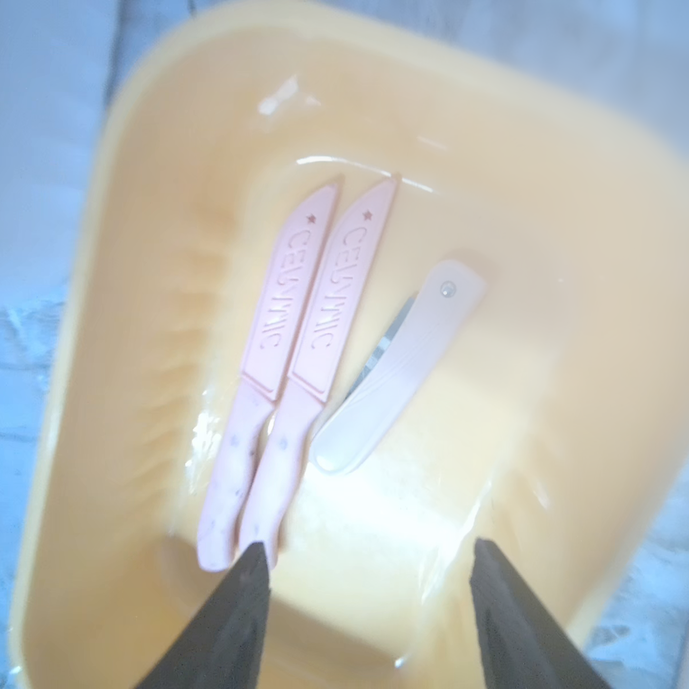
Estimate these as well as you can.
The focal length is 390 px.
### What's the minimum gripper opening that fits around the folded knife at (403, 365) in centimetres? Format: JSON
{"result_cm": 2}

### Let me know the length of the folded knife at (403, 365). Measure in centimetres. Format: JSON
{"result_cm": 10}

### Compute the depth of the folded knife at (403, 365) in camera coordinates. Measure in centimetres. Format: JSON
{"result_cm": 15}

